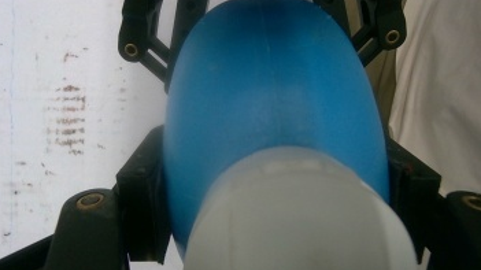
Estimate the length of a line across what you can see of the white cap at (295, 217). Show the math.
Real size ≈ 3.6 cm
Edges: (198, 217), (396, 217)
Apparent size = 396 − 198 = 198 px
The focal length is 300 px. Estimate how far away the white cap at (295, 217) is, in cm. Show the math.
Distance from the camera = focal length × real size ÷ apparent size = 300 × 3.6 ÷ 198 = 5.5 cm
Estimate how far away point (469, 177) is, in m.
0.338
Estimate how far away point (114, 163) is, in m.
0.313
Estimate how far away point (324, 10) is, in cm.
9.5
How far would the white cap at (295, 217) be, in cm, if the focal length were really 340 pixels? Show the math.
Distance from the camera = focal length × real size ÷ apparent size = 340 × 3.6 ÷ 198 = 6.2 cm
